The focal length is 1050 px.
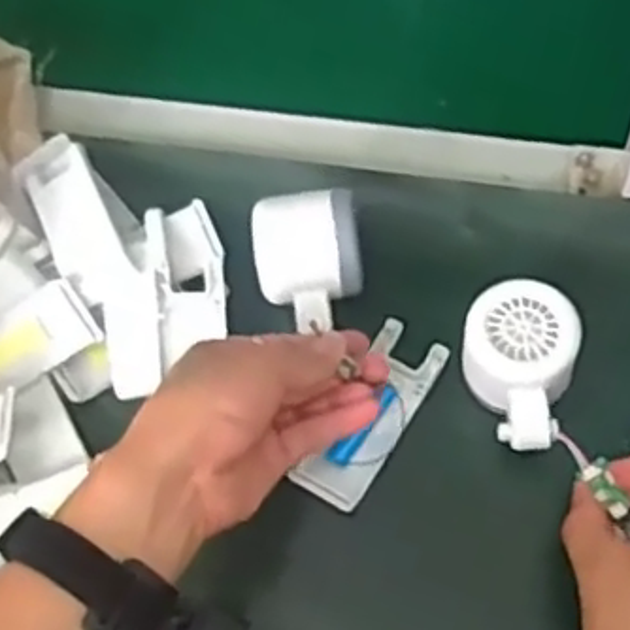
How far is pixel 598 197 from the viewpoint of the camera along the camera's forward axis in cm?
61.6

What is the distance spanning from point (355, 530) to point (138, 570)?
0.478 ft

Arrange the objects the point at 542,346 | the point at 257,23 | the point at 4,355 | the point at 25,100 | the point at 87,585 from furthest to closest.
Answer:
the point at 257,23 > the point at 25,100 > the point at 4,355 > the point at 542,346 > the point at 87,585

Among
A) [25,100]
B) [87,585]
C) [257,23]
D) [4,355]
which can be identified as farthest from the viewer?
[257,23]

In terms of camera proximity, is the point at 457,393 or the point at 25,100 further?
the point at 25,100

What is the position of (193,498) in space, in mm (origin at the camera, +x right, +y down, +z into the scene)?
(-52, 79, 449)

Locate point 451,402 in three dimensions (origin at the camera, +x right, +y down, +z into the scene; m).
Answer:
(0.074, 0.048, 0.563)

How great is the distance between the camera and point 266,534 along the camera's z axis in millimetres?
541

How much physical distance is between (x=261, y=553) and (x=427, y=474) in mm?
96

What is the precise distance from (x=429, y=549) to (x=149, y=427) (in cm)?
17.0

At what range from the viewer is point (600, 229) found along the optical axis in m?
0.606

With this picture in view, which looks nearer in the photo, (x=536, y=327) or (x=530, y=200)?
(x=536, y=327)

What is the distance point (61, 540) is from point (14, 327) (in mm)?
179

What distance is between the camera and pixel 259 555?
0.539 m

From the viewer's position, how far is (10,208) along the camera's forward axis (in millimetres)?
636

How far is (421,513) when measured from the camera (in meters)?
0.540

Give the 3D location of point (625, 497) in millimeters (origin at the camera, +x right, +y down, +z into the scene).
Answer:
(152, 89, 500)

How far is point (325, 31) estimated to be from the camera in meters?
0.889

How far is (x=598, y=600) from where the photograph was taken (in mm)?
446

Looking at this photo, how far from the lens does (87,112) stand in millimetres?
671

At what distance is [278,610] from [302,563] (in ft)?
0.087

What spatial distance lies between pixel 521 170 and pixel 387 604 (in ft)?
0.891

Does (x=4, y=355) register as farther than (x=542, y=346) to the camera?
Yes
